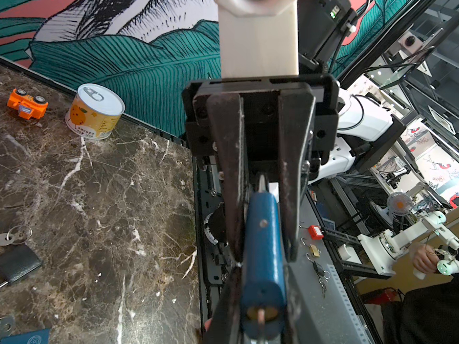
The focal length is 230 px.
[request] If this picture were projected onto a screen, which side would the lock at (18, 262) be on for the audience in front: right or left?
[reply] left
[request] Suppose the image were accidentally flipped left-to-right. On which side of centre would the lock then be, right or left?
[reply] right
